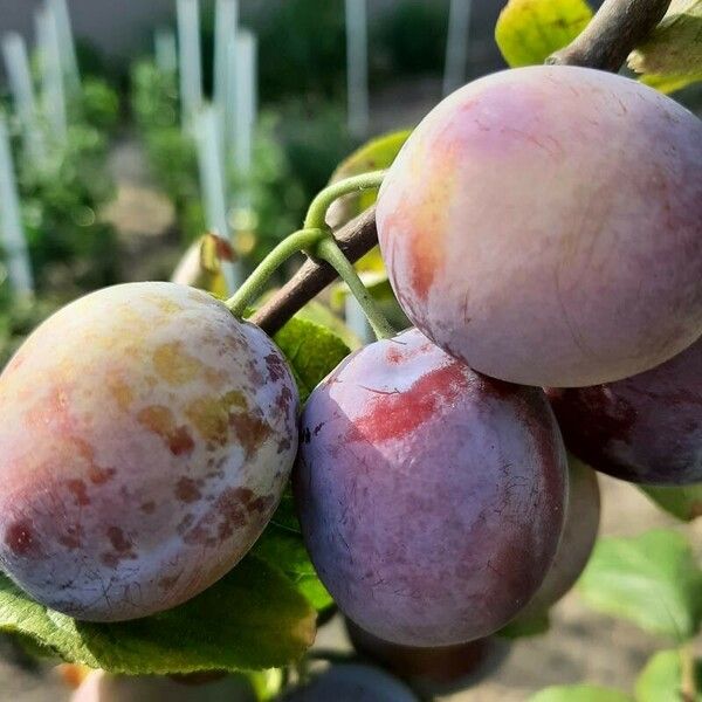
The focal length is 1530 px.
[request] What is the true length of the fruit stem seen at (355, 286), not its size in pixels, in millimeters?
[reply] I'd put the fruit stem seen at (355, 286) at 17 millimeters.
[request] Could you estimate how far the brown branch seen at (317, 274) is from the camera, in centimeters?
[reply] Estimated at 22.8 centimeters.
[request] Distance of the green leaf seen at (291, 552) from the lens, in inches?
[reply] It's about 10.1 inches away.
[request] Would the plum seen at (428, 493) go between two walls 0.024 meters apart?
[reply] no
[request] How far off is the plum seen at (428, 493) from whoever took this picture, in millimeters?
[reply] I'd say 206 millimeters.
